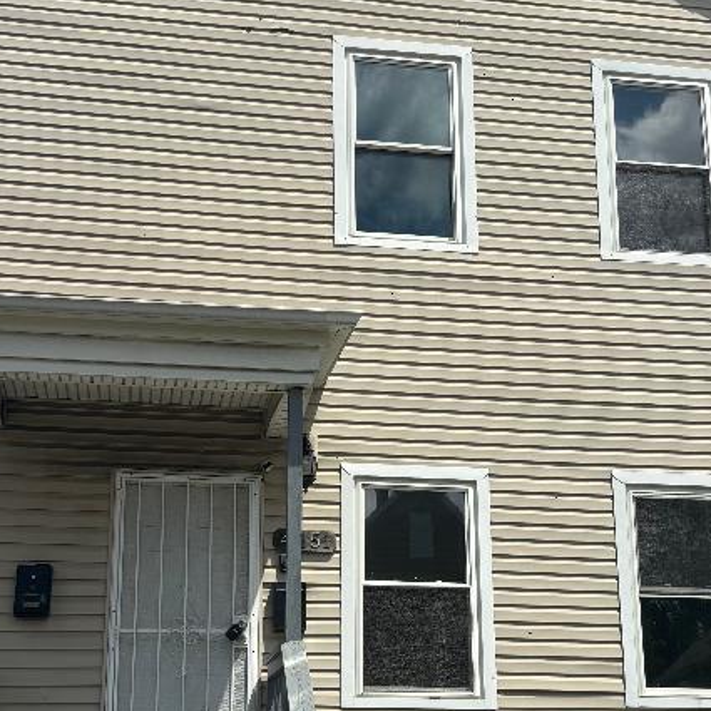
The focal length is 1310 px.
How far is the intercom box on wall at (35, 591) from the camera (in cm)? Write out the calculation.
Endpoints: (34, 562), (31, 621)
Physical span ≈ 35.5 cm
Span in pixels = sqrt((34 - 31)^2 + (621 - 562)^2) = 59 px
Distance = focal length * physical span / span in pixels = 1310 * 35.5 / 59 = 788.2 cm
